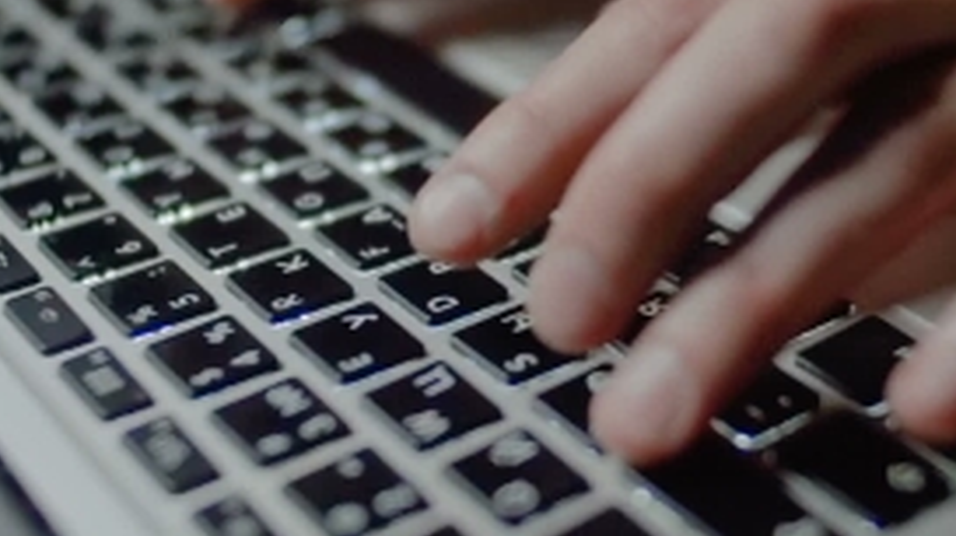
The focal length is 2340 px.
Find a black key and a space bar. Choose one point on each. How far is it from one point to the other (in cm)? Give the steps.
Black key: pixel (747, 513), depth: about 30.1 cm
Space bar: pixel (411, 75), depth: about 42.7 cm
Difference across the image: about 8.0 cm
Depth difference = 42.7 - 30.1 = 12.6 cm
Distance = sqrt(difference across the image^2 + depth difference^2) = sqrt(8.0^2 + 12.6^2) = 14.9 cm
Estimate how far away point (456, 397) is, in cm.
32.3
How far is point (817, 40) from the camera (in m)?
0.344
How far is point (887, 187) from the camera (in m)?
0.341
